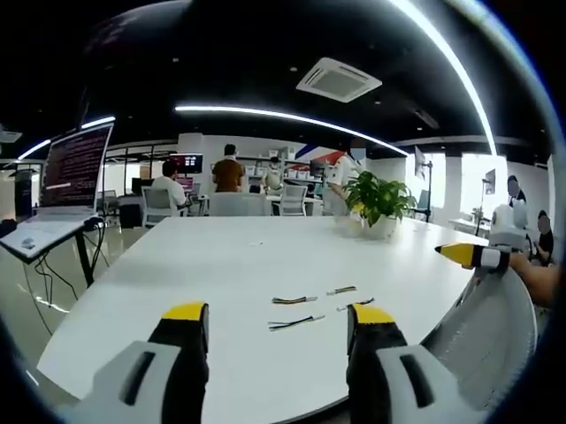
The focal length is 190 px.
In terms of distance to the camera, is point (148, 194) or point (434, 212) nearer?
point (148, 194)

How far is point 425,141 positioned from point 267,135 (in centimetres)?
502.6

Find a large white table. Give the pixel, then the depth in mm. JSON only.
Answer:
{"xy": [221, 266], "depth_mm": 479}

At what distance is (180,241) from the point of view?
65.4 centimetres

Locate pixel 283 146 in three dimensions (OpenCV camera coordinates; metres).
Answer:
(0.113, -2.478, 5.965)

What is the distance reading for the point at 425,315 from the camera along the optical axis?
0.251 m

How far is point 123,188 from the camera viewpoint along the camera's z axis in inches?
163.40

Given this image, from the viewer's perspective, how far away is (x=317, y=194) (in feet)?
14.801

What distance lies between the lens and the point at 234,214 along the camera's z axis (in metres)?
1.413

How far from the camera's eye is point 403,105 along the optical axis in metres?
2.577

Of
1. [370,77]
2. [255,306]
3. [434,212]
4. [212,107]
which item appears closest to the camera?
[255,306]

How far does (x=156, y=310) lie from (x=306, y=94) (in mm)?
3934

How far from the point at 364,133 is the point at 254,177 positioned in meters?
3.620

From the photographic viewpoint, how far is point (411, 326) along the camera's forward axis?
0.233 m

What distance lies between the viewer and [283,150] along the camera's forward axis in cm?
595.4

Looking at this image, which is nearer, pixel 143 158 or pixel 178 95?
pixel 178 95

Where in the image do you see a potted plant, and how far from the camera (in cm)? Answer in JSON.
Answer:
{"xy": [378, 206], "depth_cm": 78.9}

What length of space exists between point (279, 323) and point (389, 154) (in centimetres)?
679.6

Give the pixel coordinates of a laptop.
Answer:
(64, 191)

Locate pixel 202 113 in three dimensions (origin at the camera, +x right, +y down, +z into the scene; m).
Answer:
(-2.005, -2.731, 3.938)
